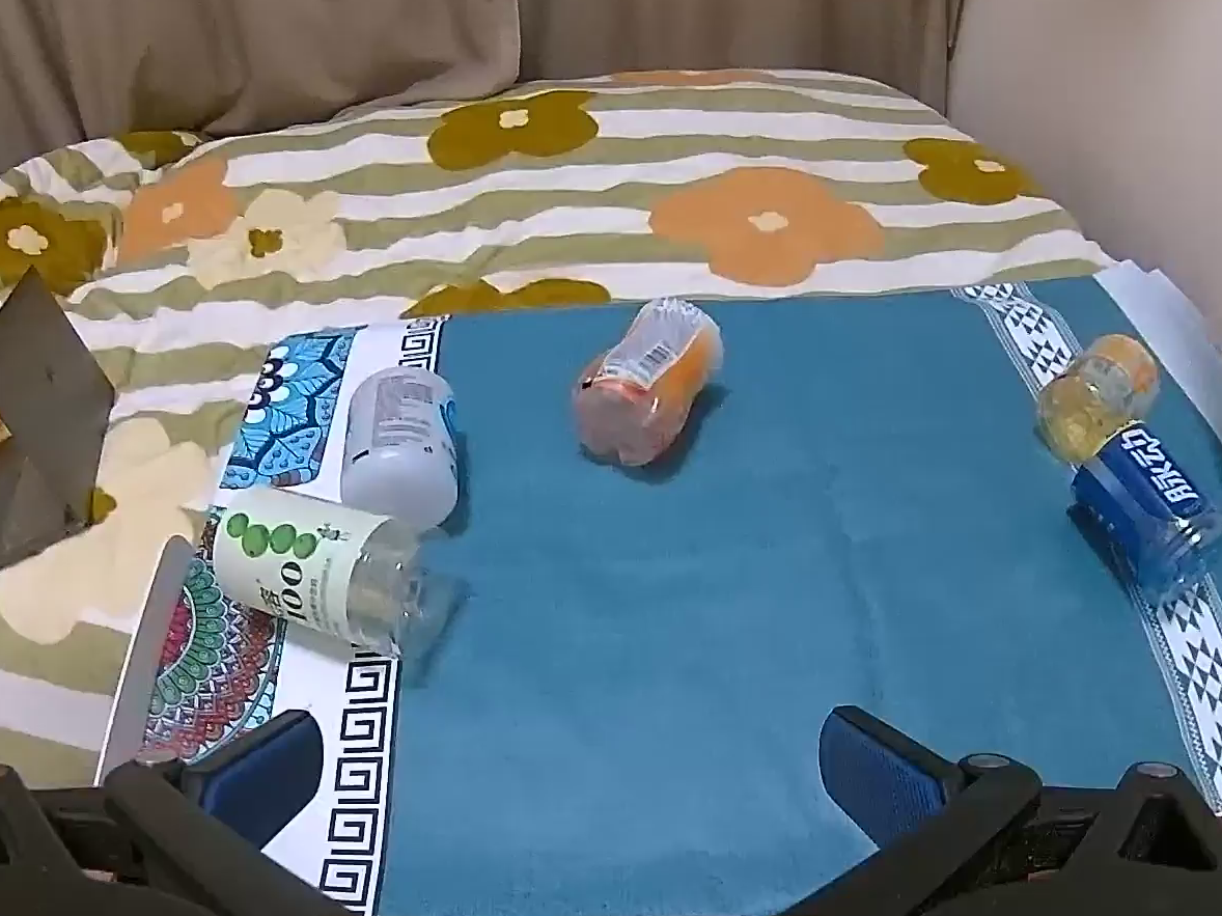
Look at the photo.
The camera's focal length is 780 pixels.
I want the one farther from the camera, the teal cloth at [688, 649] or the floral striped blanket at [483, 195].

The farther one is the floral striped blanket.

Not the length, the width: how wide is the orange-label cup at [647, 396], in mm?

Around 55 millimetres, I'd say.

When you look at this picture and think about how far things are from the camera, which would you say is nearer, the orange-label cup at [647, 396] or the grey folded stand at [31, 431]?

The closer one is the orange-label cup.

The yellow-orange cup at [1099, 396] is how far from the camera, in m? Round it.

About 0.35 metres from the camera.

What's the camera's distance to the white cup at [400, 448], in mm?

364 millimetres.

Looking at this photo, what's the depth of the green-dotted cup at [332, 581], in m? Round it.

The green-dotted cup at [332, 581] sits about 0.32 metres away.

